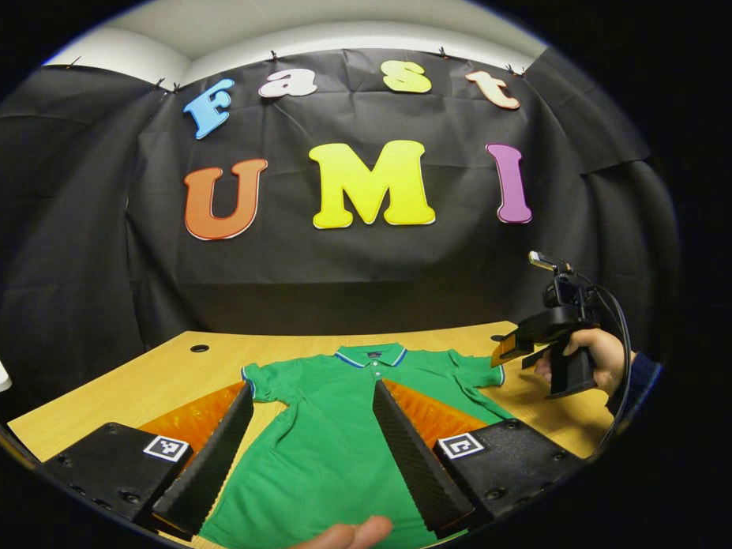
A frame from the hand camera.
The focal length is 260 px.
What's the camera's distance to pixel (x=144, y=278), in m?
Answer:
Somewhere near 0.618 meters.
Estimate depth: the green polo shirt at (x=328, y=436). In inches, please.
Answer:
Looks like 10.8 inches.
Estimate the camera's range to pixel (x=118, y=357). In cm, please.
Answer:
49.1 centimeters from the camera.
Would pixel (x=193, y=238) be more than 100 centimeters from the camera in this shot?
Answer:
No
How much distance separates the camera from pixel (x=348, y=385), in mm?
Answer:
Somewhere near 410 millimeters.
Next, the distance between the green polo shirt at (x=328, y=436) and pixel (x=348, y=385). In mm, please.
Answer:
Estimated: 140 millimeters.
